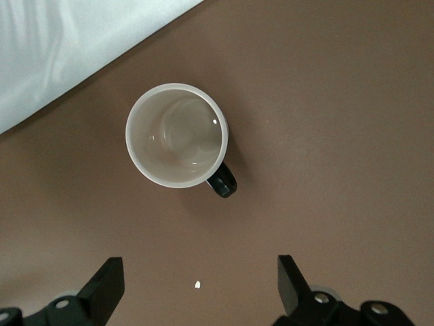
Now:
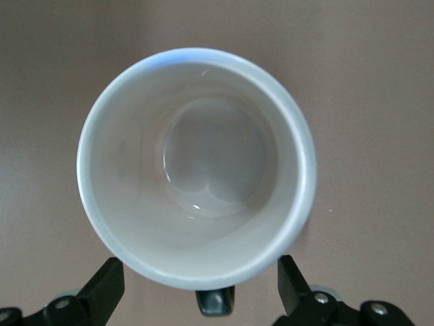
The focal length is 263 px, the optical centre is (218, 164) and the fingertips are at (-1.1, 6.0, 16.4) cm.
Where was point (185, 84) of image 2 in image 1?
[156, 106]
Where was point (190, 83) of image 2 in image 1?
[158, 104]
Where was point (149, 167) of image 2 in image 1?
[164, 155]
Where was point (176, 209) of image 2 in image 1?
[190, 169]
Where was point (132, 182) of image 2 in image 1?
[160, 163]
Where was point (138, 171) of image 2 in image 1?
[159, 158]
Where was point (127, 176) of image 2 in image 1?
[156, 161]
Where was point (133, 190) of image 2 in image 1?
[163, 166]
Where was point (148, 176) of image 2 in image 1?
[165, 159]
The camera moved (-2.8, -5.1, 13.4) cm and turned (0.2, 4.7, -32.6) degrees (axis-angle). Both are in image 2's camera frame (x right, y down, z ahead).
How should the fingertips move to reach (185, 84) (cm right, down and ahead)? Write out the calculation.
Match in image 1: (156, 106)
Lens distortion: small, but the shift is too small to rely on once the turn is undone
Estimated depth ≈ 14.5 cm
Right of the camera = (x − centre x) × depth ÷ focal length = (185 − 218) × 14.5 ÷ 263 = -1.8 cm
Down from the camera = (y − centre y) × depth ÷ focal length = (84 − 164) × 14.5 ÷ 263 = -4.4 cm
From the fingertips = (right, down, depth) − fingertips = (-1.8, -4.4, 14.5) − (-1.1, 6.0, 16.4) = (-0.7, -10.4, -1.9) cm
Between the fingers? no
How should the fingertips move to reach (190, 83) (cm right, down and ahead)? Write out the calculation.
Match in image 1: (158, 104)
Lens distortion: small, but the shift is too small to rely on once the turn is undone
Estimated depth ≈ 14.6 cm
Right of the camera = (x − centre x) × depth ÷ focal length = (190 − 218) × 14.6 ÷ 263 = -1.6 cm
Down from the camera = (y − centre y) × depth ÷ focal length = (83 − 164) × 14.6 ÷ 263 = -4.5 cm
From the fingertips = (right, down, depth) − fingertips = (-1.6, -4.5, 14.6) − (-1.1, 6.0, 16.4) = (-0.5, -10.5, -1.8) cm
Between the fingers? no
